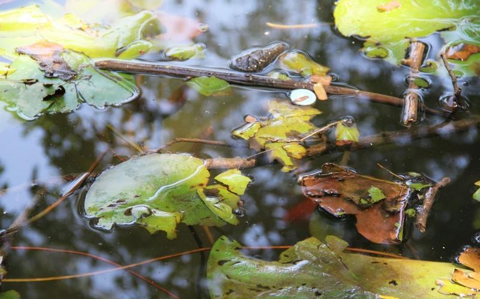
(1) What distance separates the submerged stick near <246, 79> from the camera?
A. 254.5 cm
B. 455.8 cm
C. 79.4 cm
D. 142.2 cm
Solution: C
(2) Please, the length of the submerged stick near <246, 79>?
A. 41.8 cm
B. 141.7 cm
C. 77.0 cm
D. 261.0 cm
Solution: A
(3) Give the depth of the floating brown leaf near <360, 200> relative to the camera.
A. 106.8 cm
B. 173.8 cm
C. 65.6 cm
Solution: C
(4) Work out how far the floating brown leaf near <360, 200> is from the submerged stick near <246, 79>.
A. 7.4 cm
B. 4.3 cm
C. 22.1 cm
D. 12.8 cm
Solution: C
